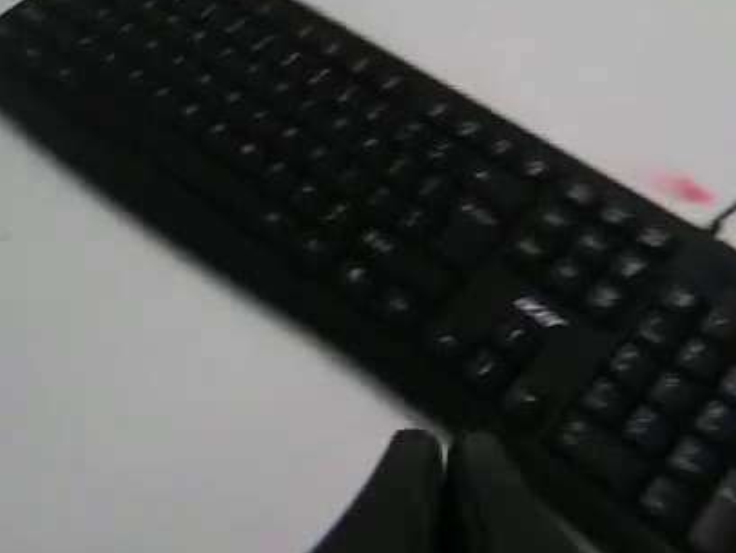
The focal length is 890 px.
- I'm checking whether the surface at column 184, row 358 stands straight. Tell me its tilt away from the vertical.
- 90 deg
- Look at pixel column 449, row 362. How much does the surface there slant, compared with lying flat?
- 11 deg
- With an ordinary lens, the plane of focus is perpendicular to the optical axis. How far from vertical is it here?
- 56 deg
